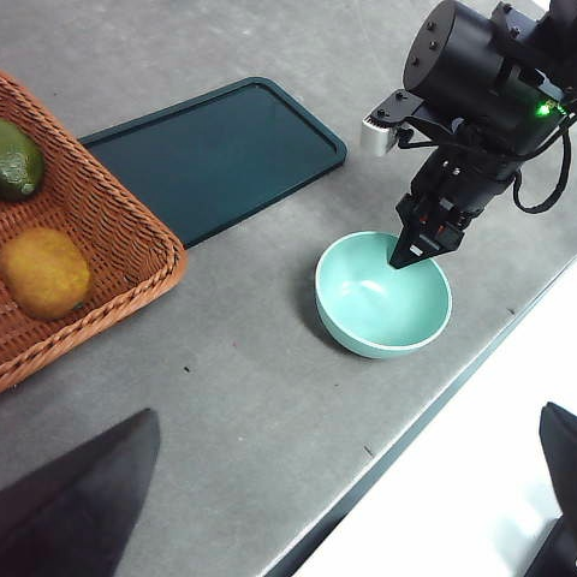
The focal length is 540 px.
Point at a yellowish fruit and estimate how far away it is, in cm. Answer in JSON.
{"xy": [46, 272], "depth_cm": 39.3}
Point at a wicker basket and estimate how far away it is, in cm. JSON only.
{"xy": [116, 241], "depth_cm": 45.0}
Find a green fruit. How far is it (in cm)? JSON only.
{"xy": [3, 158], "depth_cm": 43.7}
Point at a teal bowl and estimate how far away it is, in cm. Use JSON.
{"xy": [381, 295], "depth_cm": 51.3}
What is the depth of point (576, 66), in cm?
32.8
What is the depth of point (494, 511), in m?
0.424
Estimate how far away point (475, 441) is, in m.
0.456
